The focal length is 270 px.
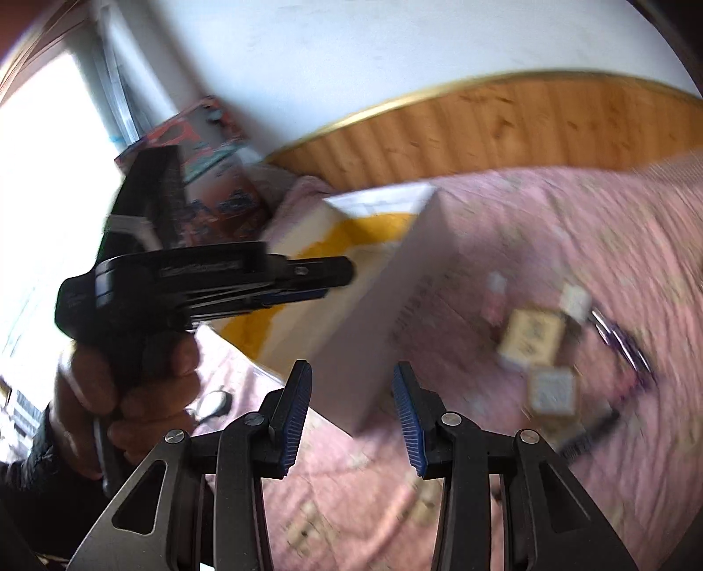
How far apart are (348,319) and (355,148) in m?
0.65

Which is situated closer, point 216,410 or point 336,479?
point 336,479

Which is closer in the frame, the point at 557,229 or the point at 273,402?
the point at 273,402

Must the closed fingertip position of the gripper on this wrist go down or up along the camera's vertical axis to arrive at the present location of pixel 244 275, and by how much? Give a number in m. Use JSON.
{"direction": "up", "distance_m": 0.045}

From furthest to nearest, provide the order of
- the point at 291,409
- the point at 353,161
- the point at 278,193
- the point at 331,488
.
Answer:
the point at 278,193
the point at 353,161
the point at 331,488
the point at 291,409

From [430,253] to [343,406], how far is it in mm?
206

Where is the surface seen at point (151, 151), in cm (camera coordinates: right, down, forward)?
(-10.8, -7.9, 9.9)

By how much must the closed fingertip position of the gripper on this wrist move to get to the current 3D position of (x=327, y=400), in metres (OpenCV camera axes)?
(-0.022, 0.054, 0.095)

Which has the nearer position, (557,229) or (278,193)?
(557,229)

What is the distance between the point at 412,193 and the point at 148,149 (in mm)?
328

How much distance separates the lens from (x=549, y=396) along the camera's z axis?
0.15 meters

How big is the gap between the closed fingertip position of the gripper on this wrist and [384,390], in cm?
17.4

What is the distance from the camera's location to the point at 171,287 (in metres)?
0.09

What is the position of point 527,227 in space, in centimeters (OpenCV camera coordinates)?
(28.0, -11.1, 35.3)

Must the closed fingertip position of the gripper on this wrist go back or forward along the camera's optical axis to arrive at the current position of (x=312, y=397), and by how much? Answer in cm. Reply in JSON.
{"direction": "forward", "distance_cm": 8.2}

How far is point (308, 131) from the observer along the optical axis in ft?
2.38

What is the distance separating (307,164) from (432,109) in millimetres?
477

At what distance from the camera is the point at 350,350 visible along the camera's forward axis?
234 millimetres

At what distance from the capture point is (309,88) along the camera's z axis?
59.6 centimetres

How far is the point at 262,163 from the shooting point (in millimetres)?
920

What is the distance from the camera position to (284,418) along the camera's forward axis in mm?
78

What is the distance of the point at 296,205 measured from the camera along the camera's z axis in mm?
862

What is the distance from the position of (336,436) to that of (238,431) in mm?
229

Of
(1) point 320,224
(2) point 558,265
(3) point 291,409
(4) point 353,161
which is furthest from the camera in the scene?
(4) point 353,161

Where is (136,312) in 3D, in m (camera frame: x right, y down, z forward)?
(-0.091, 0.006, 0.088)

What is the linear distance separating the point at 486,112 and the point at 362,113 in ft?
1.05

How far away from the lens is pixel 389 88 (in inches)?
19.84
